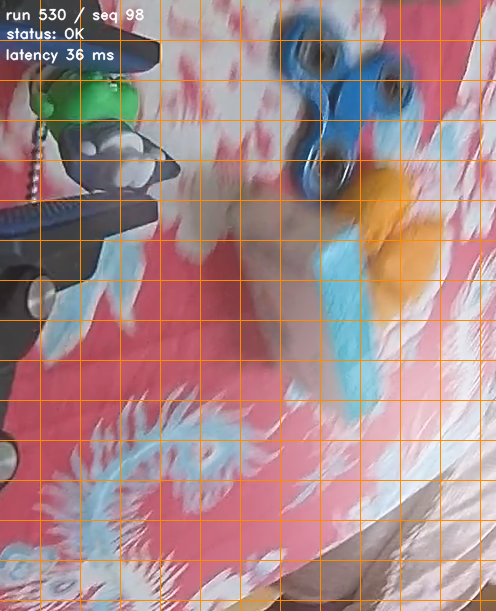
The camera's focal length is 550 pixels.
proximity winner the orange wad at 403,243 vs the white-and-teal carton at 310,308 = white-and-teal carton
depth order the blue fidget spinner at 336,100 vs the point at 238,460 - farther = point at 238,460
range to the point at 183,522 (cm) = 27
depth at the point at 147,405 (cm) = 22
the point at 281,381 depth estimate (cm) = 26
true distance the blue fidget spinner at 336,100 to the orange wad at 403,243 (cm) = 7
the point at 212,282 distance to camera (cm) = 21
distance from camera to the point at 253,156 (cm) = 19
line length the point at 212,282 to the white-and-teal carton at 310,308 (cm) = 4
